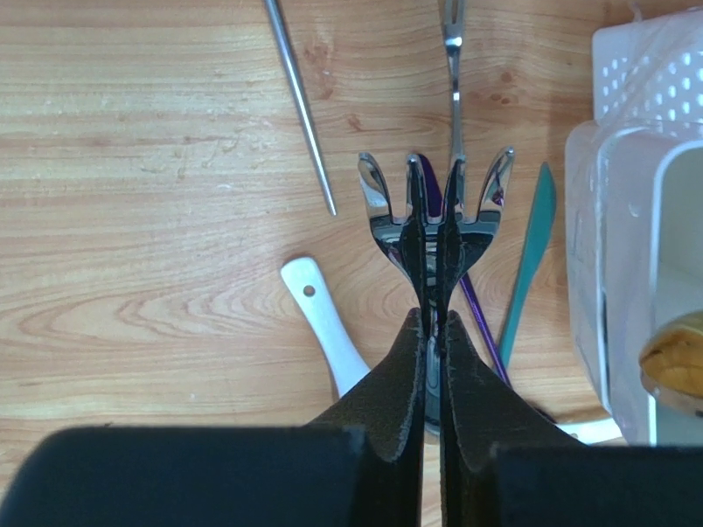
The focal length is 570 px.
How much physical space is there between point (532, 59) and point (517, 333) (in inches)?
5.85

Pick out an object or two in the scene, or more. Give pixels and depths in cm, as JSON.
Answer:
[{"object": "wooden bench", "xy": [68, 193], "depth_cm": 27.8}, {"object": "thin silver chopstick", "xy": [291, 75], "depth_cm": 26.5}, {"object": "white ceramic spoon", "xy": [323, 330], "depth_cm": 30.4}, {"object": "purple spoon", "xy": [478, 311], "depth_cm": 30.6}]

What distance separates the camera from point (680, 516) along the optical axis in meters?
0.03

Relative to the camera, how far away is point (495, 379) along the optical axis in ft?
0.32

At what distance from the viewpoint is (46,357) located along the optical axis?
0.30m

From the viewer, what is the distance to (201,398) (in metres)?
0.31

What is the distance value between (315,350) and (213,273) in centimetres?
6.6

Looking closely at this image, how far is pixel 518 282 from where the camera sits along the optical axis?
30.3 centimetres

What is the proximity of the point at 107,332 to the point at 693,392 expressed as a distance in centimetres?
26.2

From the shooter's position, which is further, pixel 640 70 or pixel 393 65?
pixel 393 65

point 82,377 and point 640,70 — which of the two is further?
point 82,377

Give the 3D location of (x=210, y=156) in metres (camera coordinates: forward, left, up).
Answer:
(0.276, 0.064, 0.050)

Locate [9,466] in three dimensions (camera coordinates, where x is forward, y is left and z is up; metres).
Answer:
(0.316, 0.170, -0.102)

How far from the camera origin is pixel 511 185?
0.29m

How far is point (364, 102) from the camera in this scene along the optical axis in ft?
0.90

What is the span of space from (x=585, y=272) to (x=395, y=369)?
159mm

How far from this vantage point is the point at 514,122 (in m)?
0.28

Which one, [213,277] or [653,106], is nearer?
[653,106]
